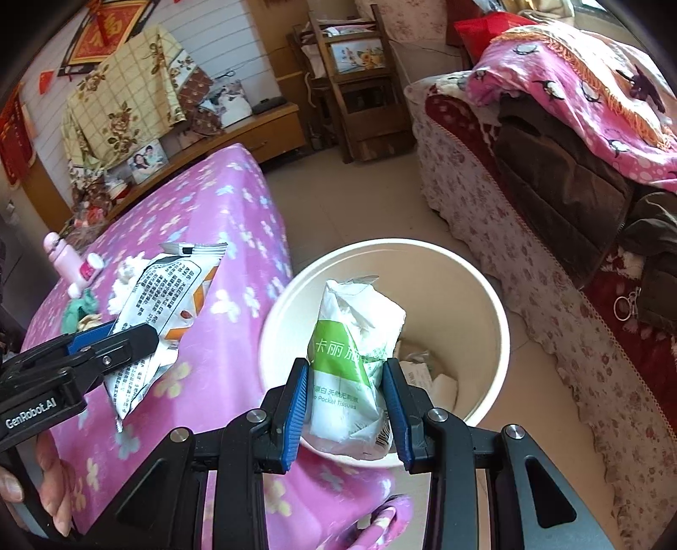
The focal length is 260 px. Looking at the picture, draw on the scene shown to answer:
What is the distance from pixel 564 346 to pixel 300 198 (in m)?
1.19

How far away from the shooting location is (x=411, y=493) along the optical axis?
0.41m

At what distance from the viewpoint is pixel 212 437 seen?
0.07m

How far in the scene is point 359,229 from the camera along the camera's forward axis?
93.4 cm

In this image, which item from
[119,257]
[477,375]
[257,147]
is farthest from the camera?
[257,147]

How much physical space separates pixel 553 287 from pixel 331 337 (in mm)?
477

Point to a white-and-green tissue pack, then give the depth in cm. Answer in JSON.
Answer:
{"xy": [353, 360], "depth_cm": 10.5}

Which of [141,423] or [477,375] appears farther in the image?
[477,375]

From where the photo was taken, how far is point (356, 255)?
1.112 ft

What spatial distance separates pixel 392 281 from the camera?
0.36 m

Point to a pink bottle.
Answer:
[64, 254]

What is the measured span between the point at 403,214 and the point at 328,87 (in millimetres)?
788

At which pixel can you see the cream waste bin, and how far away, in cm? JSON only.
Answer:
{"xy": [487, 296], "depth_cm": 24.9}

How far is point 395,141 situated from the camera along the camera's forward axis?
1175mm

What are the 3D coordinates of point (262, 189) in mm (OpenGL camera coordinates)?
(-208, 292, -625)

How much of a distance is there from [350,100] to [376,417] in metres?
1.50

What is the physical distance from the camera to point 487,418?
0.47 m

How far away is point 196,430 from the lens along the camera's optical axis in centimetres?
14.7

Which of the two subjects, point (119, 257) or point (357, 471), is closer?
point (357, 471)

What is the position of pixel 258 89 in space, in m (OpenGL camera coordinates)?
(-0.513, 1.314, -1.170)
